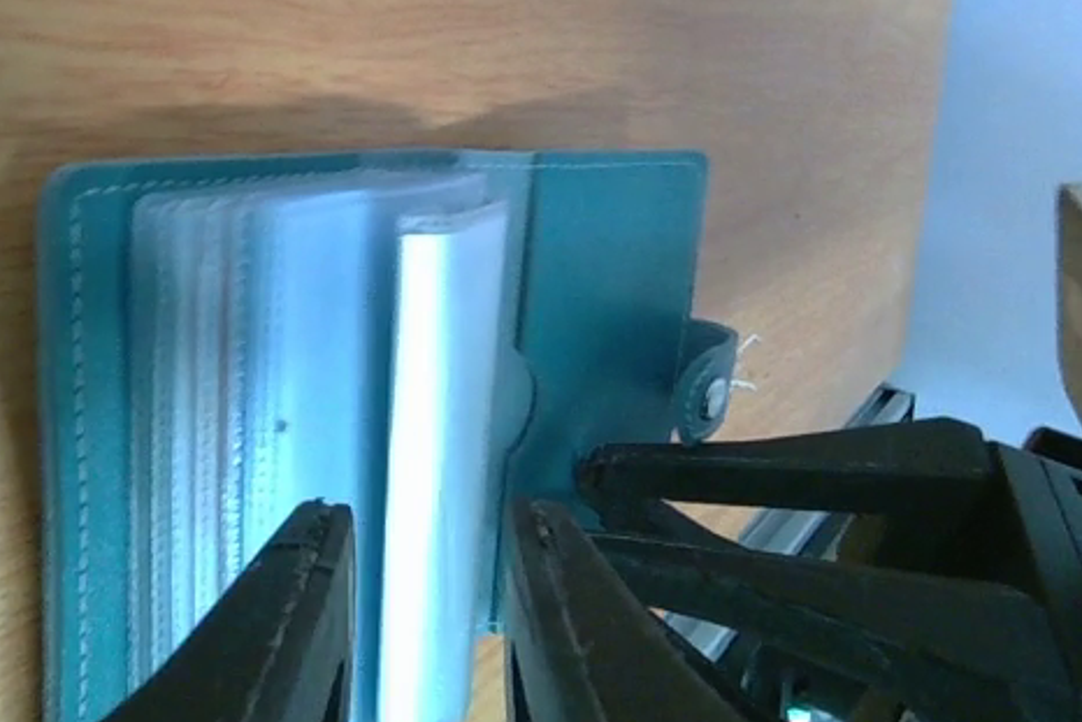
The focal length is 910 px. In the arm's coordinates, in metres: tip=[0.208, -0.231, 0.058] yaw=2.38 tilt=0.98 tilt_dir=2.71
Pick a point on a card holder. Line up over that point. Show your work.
Card holder: at (191, 272)
Going straight down, the gripper lands at: (229, 473)
Gap right in the image ~ -0.002 m
Gap up in the image ~ 0.026 m
Image right, in the arm's axes = (cos(yaw), sin(yaw)) = (cos(2.38), sin(2.38)) = (-0.724, 0.690)
Image up, in the arm's axes = (-sin(yaw), cos(yaw)) = (-0.690, -0.724)
Move = gap right * image right + gap up * image up = -0.002 * (-0.724, 0.690) + 0.026 * (-0.690, -0.724) = (-0.016, -0.020) m
Goal = tip + move = (0.208, -0.231) + (-0.016, -0.020) = (0.192, -0.251) m
Length of the move = sqrt((-0.016)**2 + (-0.020)**2) = 0.026 m
Already lined up (within 0.02 m)? 0.026 >= 0.02, so no
